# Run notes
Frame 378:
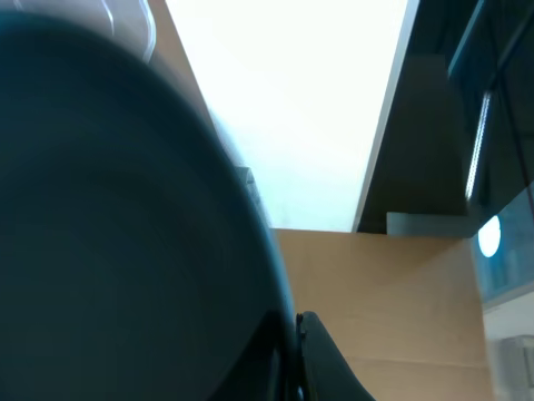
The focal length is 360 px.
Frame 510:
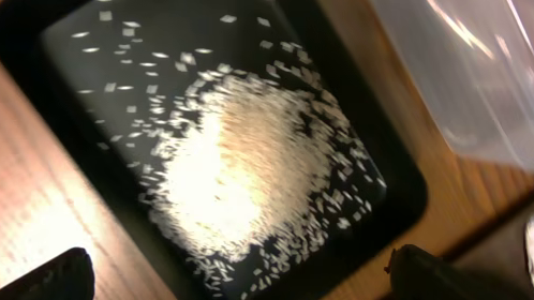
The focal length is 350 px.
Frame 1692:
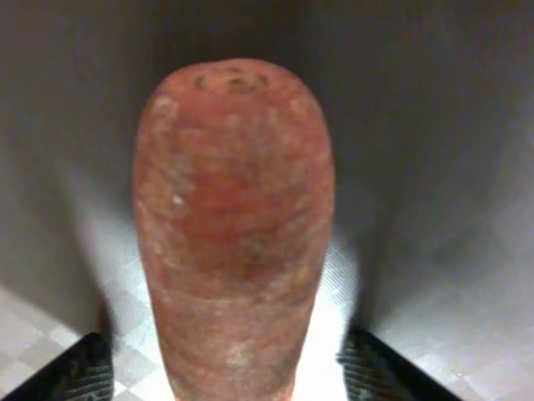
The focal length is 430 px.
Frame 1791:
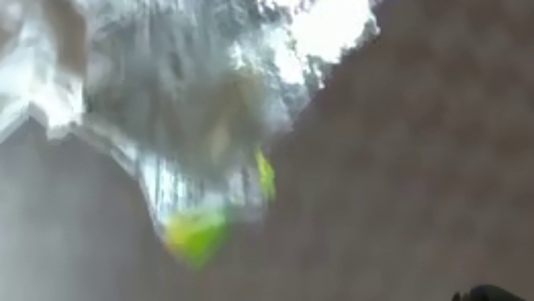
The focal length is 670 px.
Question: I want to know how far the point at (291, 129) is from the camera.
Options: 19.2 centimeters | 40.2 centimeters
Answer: 19.2 centimeters

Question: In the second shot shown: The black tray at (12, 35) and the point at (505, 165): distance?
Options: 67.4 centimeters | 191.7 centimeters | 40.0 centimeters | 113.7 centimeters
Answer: 40.0 centimeters

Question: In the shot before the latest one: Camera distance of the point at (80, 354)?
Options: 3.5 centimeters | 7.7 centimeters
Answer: 7.7 centimeters

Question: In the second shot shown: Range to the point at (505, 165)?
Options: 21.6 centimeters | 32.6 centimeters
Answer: 32.6 centimeters

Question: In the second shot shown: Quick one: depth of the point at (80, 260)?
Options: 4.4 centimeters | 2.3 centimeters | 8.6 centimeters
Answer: 8.6 centimeters

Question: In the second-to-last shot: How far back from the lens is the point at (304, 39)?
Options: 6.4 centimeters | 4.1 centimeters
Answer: 6.4 centimeters

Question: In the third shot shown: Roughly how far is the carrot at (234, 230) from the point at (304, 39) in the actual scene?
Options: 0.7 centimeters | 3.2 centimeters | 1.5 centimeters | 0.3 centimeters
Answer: 3.2 centimeters

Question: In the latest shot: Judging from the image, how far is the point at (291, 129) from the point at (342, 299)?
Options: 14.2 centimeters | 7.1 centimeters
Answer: 7.1 centimeters

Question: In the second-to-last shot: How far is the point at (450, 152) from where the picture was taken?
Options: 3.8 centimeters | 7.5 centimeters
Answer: 7.5 centimeters

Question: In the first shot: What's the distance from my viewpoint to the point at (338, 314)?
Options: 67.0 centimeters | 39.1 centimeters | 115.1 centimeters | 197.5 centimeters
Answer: 115.1 centimeters

